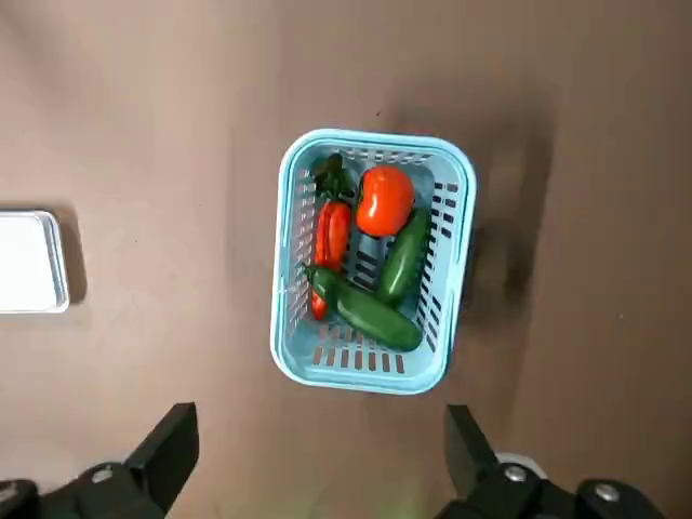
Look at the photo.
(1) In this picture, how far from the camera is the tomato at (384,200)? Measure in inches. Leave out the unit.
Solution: 19.4
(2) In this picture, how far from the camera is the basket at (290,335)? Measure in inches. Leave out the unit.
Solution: 19.5
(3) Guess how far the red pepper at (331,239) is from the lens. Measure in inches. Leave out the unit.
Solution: 21.5
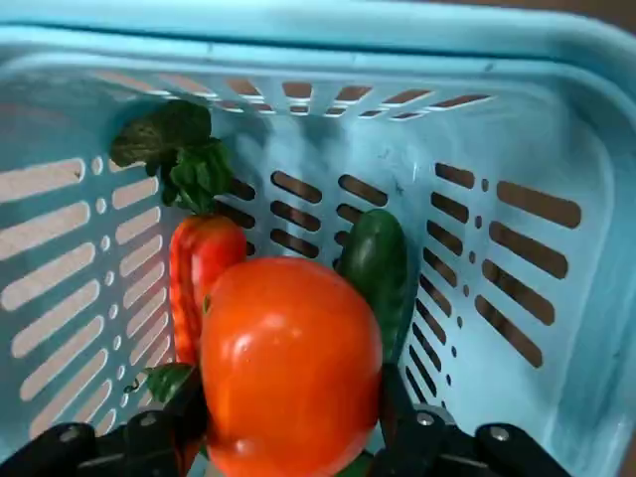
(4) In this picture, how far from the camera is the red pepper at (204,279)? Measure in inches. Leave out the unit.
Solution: 8.2
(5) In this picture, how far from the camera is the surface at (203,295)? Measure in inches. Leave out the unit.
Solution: 8.3
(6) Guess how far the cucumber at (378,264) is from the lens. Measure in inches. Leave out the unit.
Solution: 8.5
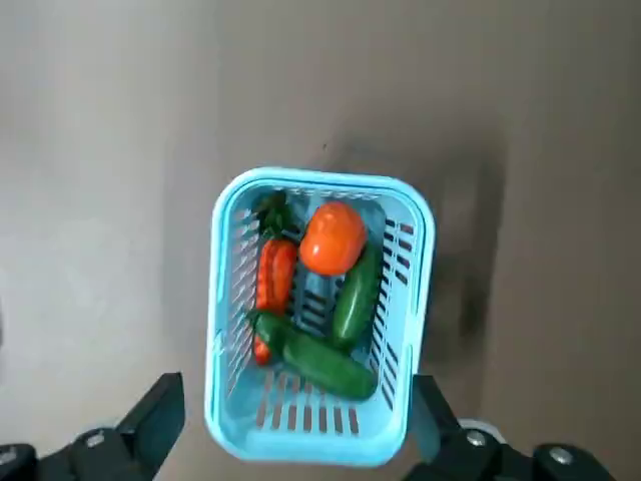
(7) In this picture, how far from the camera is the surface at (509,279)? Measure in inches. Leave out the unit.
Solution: 20.3
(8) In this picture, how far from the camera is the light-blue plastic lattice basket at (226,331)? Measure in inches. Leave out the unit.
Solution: 14.8
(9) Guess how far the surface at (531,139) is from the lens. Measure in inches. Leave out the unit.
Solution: 19.2
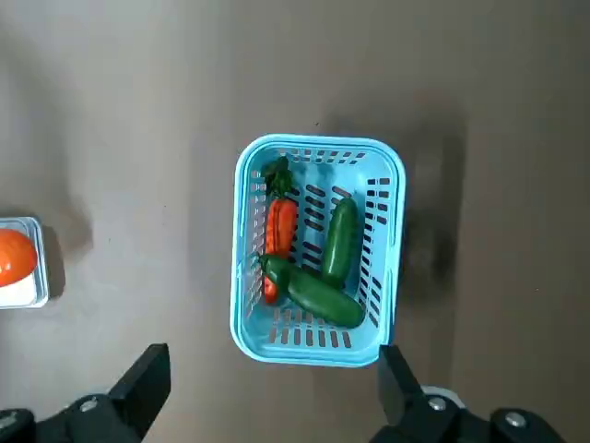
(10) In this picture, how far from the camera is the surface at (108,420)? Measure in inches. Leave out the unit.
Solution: 3.5
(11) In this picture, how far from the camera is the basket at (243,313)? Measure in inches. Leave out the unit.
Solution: 17.6
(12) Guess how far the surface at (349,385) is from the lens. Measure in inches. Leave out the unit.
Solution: 23.7
